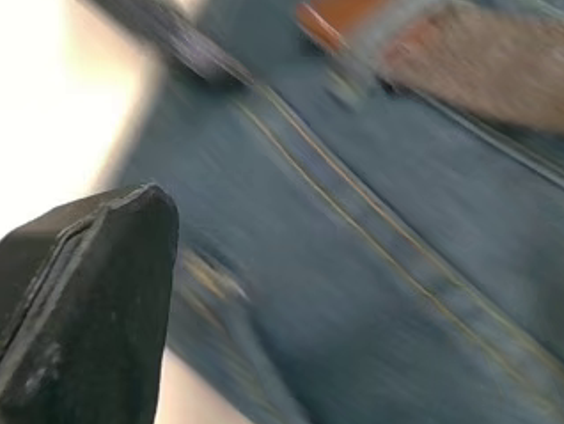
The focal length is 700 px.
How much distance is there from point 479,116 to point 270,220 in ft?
0.211

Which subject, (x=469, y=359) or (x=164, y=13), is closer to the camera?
(x=469, y=359)

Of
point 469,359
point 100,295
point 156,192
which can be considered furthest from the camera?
point 469,359

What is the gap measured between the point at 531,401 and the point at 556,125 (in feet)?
0.217

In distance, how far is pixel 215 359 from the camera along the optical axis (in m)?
0.191

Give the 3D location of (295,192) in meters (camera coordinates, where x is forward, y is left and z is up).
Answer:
(0.195, -0.004, 0.006)

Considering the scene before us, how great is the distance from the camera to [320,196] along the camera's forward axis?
0.627 feet

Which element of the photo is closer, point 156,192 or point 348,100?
point 156,192

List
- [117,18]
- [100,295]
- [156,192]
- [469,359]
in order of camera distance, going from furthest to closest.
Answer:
[117,18], [469,359], [156,192], [100,295]

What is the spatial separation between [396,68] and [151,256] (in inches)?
4.91

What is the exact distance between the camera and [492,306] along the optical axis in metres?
0.160

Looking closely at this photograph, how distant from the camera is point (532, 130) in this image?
0.562 feet

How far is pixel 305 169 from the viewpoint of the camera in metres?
0.197

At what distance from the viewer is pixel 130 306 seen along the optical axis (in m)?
0.084

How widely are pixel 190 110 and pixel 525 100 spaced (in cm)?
10.9

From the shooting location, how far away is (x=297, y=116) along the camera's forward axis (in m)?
0.207

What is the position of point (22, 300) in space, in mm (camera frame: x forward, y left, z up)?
(68, 24, -8)

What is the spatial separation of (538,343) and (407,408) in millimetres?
33

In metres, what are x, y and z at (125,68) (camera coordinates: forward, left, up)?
(0.259, 0.057, 0.053)

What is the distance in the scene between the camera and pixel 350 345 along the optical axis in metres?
0.172

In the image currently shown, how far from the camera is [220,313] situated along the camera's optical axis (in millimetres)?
193

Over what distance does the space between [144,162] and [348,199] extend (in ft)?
0.255

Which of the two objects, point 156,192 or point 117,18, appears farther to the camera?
point 117,18
